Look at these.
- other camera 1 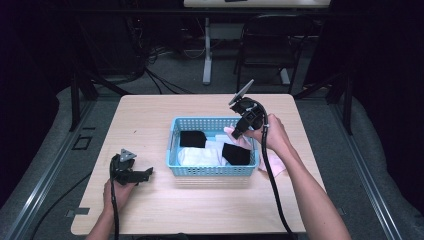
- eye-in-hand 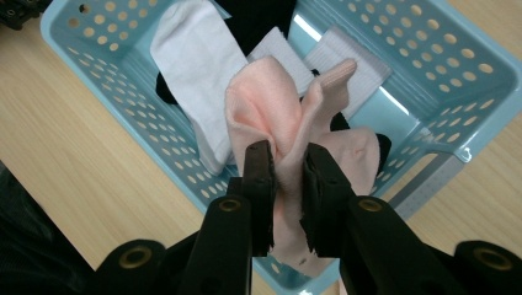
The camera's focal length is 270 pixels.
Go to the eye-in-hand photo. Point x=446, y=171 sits 16.5 cm from the camera.
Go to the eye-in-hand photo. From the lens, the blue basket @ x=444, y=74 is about 20.9 cm away.
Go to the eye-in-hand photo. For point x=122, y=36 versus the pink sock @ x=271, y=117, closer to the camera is the pink sock @ x=271, y=117.
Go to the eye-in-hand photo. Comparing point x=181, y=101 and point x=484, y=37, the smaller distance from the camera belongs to point x=484, y=37.
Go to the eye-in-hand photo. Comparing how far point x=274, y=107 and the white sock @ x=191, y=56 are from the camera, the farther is the white sock @ x=191, y=56.
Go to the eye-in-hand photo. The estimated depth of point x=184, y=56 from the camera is 26.8 cm.
